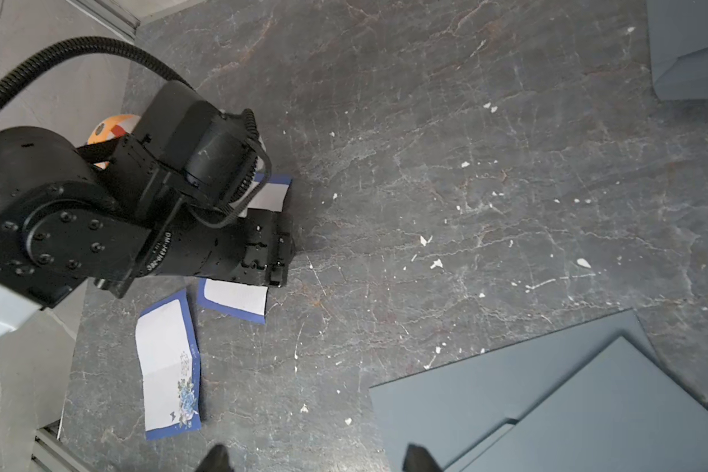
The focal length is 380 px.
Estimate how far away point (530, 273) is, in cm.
30.8
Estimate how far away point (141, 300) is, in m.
0.568
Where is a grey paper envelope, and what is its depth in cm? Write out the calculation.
Position in the image: (441, 408)
Opposite edges: (384, 445), (613, 313)
Size in the image = √((613 - 384)² + (445 - 313)²) = 264 px
Physical size ≈ 21.3 cm
Depth = focal length · physical size / size in the image = 380 · 21.3 / 264 = 30.7 cm
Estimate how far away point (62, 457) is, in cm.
60.9
